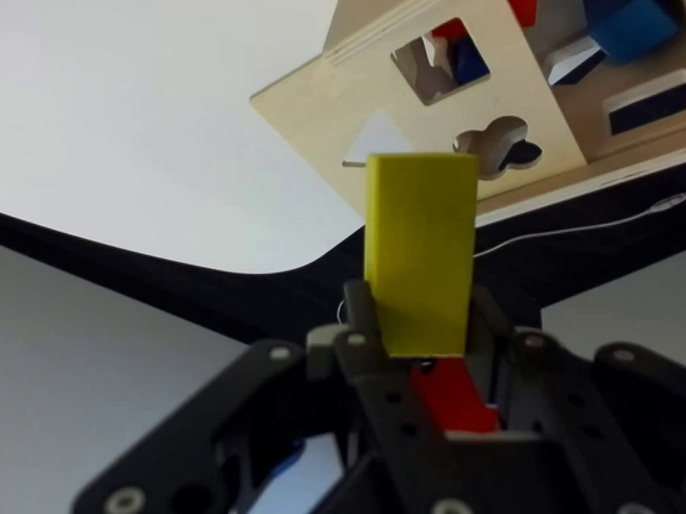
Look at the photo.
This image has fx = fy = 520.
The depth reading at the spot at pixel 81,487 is 175 centimeters.
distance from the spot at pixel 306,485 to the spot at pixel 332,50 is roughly 227 centimeters
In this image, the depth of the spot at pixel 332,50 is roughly 24 centimeters.
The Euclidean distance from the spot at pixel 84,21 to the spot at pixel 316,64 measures 26 centimeters.
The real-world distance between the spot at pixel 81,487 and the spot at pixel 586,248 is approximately 181 centimeters.
